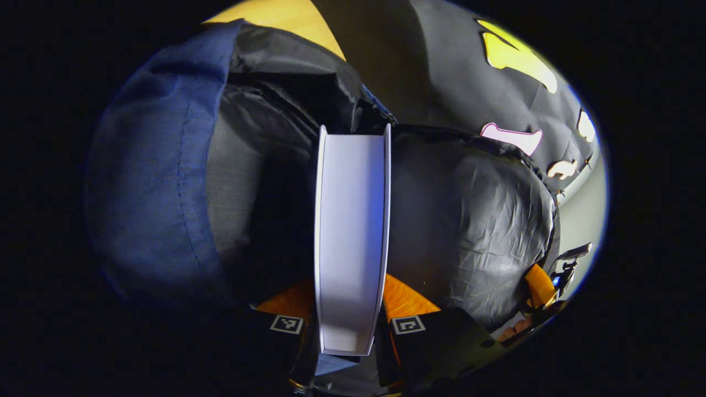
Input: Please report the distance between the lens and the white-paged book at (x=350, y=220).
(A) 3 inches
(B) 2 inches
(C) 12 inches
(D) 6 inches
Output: (A) 3 inches
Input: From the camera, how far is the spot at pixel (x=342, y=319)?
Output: 3 inches
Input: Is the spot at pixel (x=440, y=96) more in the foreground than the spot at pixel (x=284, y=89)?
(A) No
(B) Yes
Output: (A) No
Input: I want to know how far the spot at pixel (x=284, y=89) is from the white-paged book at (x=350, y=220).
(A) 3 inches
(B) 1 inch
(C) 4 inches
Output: (C) 4 inches
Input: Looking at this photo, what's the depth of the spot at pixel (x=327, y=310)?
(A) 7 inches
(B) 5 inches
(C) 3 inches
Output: (C) 3 inches
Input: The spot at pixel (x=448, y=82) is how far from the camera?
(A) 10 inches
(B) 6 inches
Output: (A) 10 inches
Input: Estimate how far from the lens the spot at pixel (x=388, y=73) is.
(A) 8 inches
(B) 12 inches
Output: (B) 12 inches
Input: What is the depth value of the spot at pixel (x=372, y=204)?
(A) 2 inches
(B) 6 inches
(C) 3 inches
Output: (C) 3 inches
